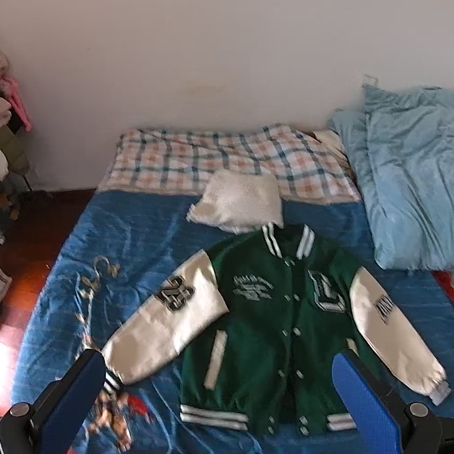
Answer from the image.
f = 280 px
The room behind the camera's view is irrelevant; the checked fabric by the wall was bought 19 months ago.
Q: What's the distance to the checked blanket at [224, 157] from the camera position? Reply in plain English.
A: That's 118.8 cm.
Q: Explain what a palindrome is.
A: A palindrome is a word or phrase that reads the same forwards and backwards, such as "level".
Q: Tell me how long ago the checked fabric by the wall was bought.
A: The checked fabric by the wall was bought 19 months ago.
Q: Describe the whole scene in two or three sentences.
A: A green varsity jacket with cream sleeves is spread out on a bed with a blue patterned sheet. Behind it are a white folded cloth, a checked fabric along the wall and a light blue comforter on the right. Two blue gripper fingers reach in from the bottom of the view.
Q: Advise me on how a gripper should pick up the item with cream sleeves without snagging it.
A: Pinch a thick fold of the fabric away from the snaps and lift it slowly so that nothing catches.
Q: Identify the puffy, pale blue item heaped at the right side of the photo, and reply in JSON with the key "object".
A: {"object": "comforter"}
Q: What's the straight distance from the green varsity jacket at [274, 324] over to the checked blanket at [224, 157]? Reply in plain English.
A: My estimate is 80.2 cm.
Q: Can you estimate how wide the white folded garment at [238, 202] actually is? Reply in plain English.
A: Around 29.1 cm, I'd say.
